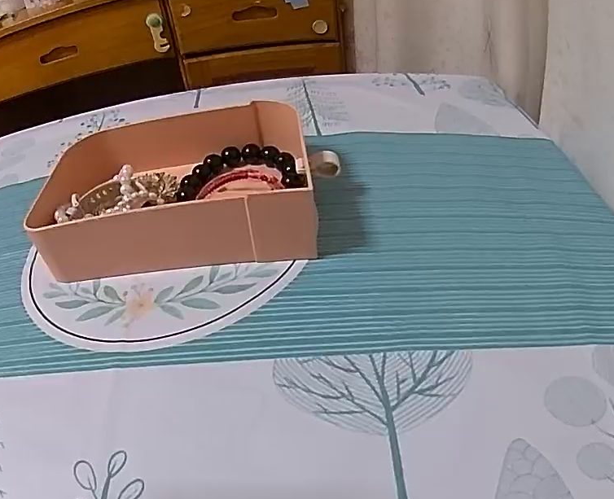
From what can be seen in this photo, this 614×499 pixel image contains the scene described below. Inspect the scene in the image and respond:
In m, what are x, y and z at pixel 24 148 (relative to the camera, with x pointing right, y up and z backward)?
(-0.295, 0.127, -0.476)

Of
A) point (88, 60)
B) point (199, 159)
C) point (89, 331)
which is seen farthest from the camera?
point (88, 60)

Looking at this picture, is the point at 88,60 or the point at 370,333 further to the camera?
the point at 88,60

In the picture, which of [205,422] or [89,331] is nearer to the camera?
[205,422]

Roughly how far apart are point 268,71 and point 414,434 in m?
0.95

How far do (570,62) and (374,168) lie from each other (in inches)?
8.10

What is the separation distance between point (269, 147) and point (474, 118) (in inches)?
8.00

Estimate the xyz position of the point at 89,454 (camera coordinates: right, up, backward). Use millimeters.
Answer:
(-101, -93, -202)

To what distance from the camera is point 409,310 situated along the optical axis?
26.3 centimetres

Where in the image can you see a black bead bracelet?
[242, 157]

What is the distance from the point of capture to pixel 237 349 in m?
0.25

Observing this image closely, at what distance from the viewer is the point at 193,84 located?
3.363 feet

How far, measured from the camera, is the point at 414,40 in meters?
0.69

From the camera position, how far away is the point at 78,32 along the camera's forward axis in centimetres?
90.7

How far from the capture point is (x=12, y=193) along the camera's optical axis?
402 mm

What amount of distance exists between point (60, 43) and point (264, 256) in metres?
0.91

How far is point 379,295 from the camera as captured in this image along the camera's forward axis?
0.27m

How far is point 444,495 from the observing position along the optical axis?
0.18 metres
